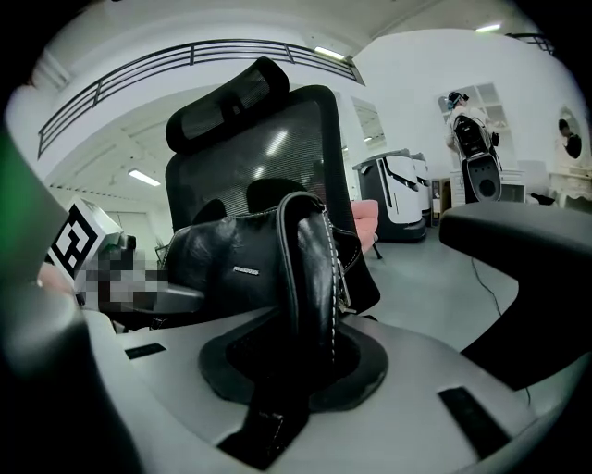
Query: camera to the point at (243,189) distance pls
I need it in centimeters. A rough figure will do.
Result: Around 28 centimeters.
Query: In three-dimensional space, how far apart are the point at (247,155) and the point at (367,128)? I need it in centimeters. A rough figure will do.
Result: That's roughly 409 centimeters.
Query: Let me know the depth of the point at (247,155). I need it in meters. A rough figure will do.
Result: Estimated at 0.28 meters.
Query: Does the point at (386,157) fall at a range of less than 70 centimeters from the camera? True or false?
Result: False
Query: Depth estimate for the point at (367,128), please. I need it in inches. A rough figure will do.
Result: Around 111 inches.
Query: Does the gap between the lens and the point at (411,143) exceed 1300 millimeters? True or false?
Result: True
